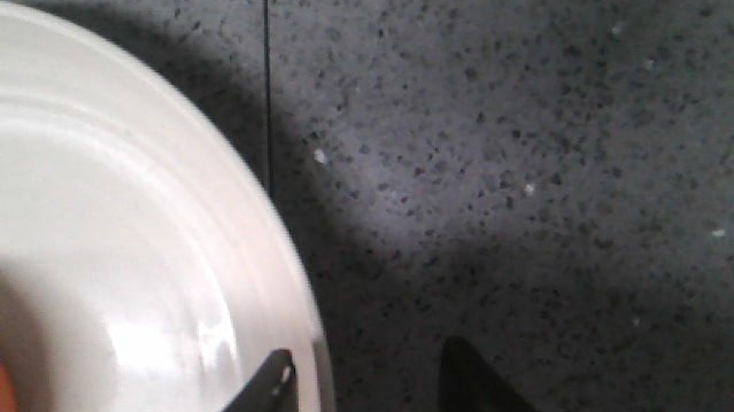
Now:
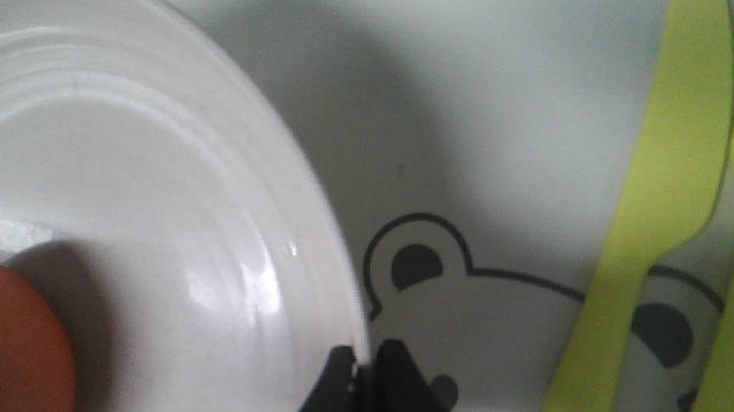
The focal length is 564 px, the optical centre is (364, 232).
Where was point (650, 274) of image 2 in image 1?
out of view
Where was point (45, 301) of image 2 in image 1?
out of view
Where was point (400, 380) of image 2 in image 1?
on the gripper
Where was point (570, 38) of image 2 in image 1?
out of view
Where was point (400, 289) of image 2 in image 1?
out of view
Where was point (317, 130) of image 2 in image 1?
out of view
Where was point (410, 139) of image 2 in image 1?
out of view
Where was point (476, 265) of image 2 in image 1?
out of view
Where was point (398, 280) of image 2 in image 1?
out of view
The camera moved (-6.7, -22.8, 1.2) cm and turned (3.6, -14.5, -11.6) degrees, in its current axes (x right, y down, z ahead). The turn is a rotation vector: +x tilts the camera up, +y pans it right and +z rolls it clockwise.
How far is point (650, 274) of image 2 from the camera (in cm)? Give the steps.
Match in image 1: out of view, so can't triangulate
Estimated depth ≈ 15.6 cm
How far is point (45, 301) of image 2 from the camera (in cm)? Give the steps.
Match in image 1: out of view, so can't triangulate
Estimated depth ≈ 17.1 cm
